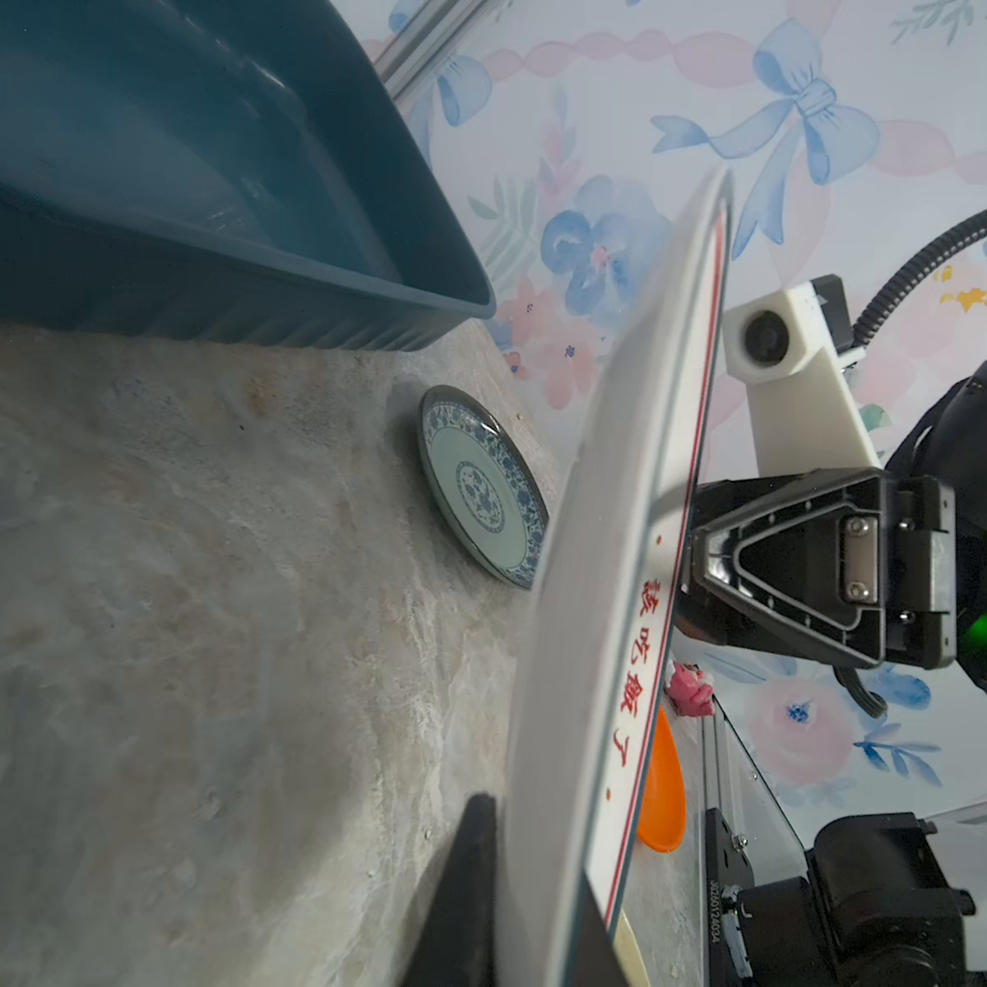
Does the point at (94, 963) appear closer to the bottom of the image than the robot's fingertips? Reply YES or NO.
YES

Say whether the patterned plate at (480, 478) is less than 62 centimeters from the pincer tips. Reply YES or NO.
YES

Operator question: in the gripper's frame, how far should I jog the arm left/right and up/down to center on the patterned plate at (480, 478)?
3.0 centimeters left, 8.0 centimeters down

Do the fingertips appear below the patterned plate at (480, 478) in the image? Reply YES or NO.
YES

